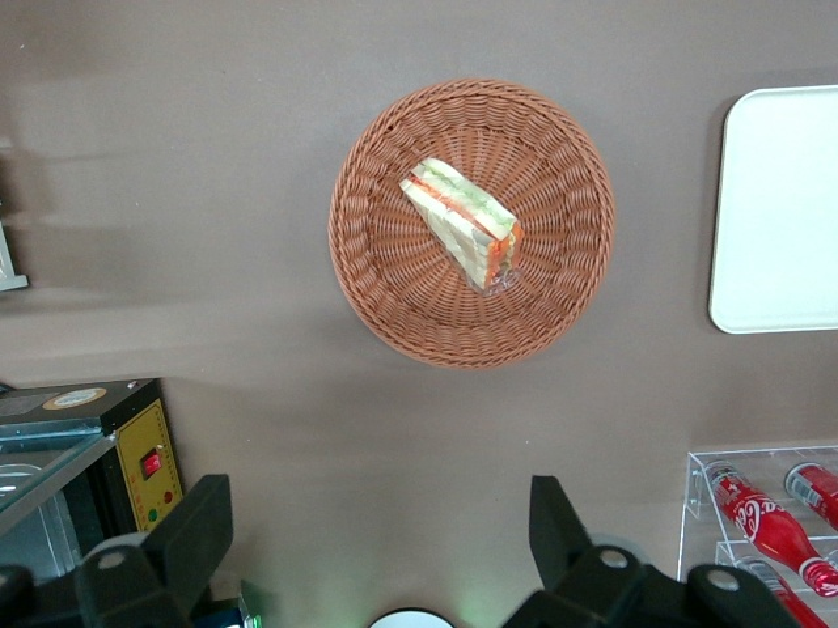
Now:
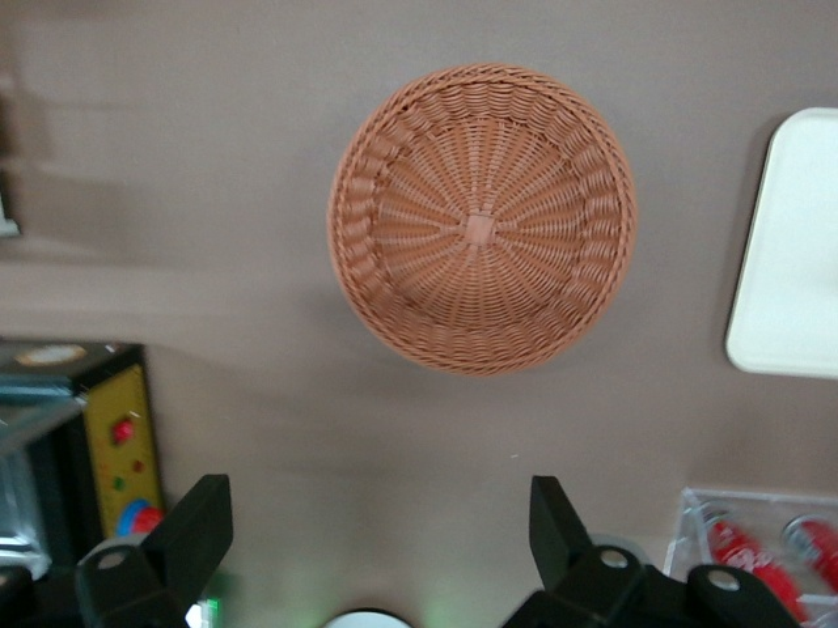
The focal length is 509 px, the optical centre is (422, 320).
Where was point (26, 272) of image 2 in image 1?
[39, 322]
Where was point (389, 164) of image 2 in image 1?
[379, 180]
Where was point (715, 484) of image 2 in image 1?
[717, 445]
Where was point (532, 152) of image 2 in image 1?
[511, 155]
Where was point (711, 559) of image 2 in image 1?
[720, 515]
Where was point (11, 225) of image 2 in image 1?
[20, 278]
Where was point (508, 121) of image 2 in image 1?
[485, 129]
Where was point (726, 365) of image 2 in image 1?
[712, 331]
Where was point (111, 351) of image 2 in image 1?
[132, 387]
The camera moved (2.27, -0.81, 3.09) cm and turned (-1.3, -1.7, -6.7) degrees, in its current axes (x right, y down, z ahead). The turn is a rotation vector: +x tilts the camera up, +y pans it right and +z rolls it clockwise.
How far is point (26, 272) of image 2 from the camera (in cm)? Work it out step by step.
Same point in image 1: (39, 322)
Lens distortion: small
Without the rotation = (39, 322) rotated by (1.3, 1.7, 6.7) degrees = (65, 268)
Parallax in x = 65 - 26 = 39 px
Pixels from centre = 65 - 422 = -357 px
Depth = (focal length * move right - pixels from centre * move ahead) / parallax = (509 * 2.27 - (-357) * 3.09) / 39 = (1155.43 - (-1103.13)) / 39 = 2258.56 / 39 = 57.9 cm
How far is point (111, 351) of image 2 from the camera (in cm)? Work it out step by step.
Same point in image 1: (132, 387)
Lens distortion: small
Without the rotation = (132, 387) rotated by (1.3, 1.7, 6.7) degrees = (147, 342)
Parallax in x = 147 - 111 = 36 px
Pixels from centre = 147 - 422 = -275 px
Depth = (focal length * move right - pixels from centre * move ahead) / parallax = (509 * 2.27 - (-275) * 3.09) / 36 = (1155.43 - (-849.75)) / 36 = 2005.18 / 36 = 55.7 cm
